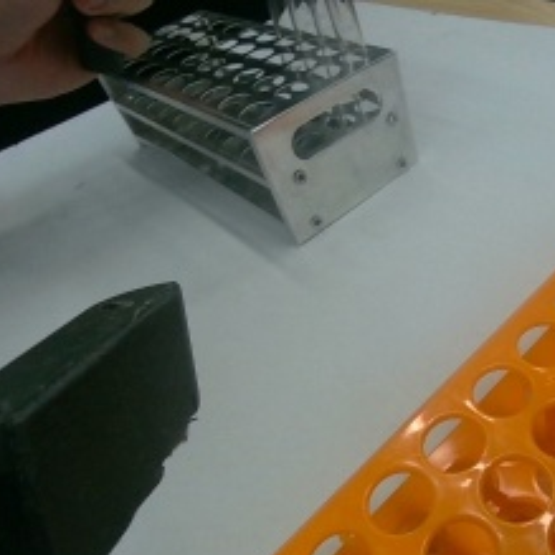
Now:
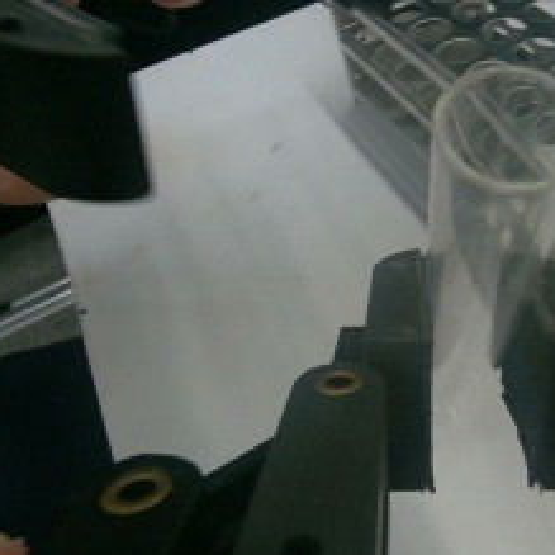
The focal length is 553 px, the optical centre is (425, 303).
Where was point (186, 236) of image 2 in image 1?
[9, 250]
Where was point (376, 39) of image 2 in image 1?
[126, 89]
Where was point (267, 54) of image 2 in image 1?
[77, 134]
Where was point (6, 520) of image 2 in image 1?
out of view
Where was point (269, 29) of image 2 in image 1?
[79, 119]
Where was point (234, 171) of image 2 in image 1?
[48, 205]
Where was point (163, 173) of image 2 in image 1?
out of view
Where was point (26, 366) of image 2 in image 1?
out of view
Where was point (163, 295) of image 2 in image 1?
out of view
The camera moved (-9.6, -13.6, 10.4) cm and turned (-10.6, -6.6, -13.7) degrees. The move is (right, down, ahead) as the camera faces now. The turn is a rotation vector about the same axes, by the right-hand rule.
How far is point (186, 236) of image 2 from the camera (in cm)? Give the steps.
Match in image 1: (9, 250)
Lens distortion: small
Corrected for the turn = (9, 250) rotated by (10.6, 6.6, 13.7) degrees = (118, 64)
Parallax in y = 64 - 236 = -172 px
Pixels from centre = 64 - 303 = -239 px
Depth = (focal length * move down - pixels from centre * move ahead) / parallax = (553 * (-13.6) - (-239) * 10.4) / (-172) = (-7520.8 - (-2485.6)) / (-172) = -5035.2 / (-172) = 29.3 cm
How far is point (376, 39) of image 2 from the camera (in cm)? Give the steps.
Match in image 1: (126, 89)
Lens distortion: small
Corrected for the turn = (126, 89) rotated by (10.6, 6.6, 13.7) degrees = (250, -87)
Parallax in x = 250 - 376 = -126 px
Pixels from centre = 250 - 425 = -175 px
Depth = (focal length * move right - pixels from centre * move ahead) / parallax = (553 * (-9.6) - (-175) * 10.4) / (-126) = (-5308.8 - (-1820)) / (-126) = -3488.8 / (-126) = 27.7 cm
